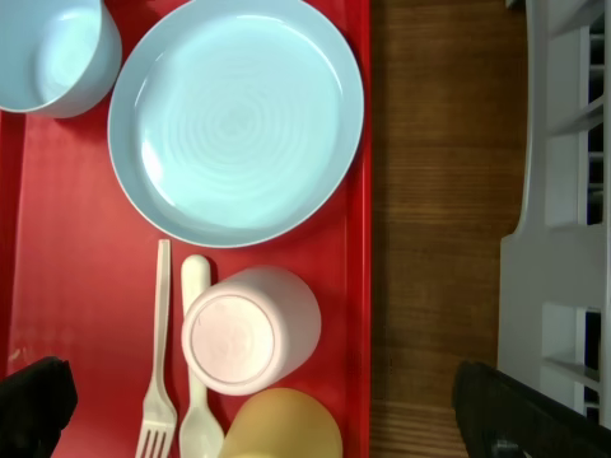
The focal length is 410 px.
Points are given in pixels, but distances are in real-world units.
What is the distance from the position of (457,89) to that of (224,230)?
18.6 cm

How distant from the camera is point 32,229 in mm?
320

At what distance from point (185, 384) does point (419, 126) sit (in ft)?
0.802

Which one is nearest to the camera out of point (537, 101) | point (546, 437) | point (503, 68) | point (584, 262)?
point (546, 437)

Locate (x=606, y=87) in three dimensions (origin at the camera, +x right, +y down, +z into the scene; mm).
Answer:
(120, -57, 177)

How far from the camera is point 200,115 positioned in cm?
30.5

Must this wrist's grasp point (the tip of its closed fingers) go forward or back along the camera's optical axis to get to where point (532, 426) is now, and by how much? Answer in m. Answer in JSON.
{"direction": "back", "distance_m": 0.021}

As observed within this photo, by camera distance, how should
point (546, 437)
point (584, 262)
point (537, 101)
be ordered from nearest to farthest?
point (546, 437)
point (584, 262)
point (537, 101)

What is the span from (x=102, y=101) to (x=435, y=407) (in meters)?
0.334

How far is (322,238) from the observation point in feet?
0.943

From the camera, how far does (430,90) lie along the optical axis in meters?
0.291

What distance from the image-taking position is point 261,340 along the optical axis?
202mm

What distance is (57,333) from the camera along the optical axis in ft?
1.010

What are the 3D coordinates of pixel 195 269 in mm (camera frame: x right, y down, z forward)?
(-79, 29, 288)

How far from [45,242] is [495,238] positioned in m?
0.336

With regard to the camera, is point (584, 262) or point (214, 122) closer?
point (584, 262)

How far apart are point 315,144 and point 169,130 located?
0.112 m

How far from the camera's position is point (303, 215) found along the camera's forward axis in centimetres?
27.3

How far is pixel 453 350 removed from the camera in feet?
0.898

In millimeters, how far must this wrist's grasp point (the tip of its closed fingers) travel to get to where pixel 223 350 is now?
117

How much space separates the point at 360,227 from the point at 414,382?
0.106m

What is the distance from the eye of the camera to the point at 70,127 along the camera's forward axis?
12.70 inches

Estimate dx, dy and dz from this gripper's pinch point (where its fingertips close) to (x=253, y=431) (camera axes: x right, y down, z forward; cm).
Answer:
(-1.9, 8.0, 13.5)

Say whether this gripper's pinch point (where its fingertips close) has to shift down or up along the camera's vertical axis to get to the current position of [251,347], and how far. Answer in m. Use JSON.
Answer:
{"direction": "down", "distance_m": 0.024}

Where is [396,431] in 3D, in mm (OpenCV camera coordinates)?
(58, 131, 273)

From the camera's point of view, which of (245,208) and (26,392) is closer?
(26,392)
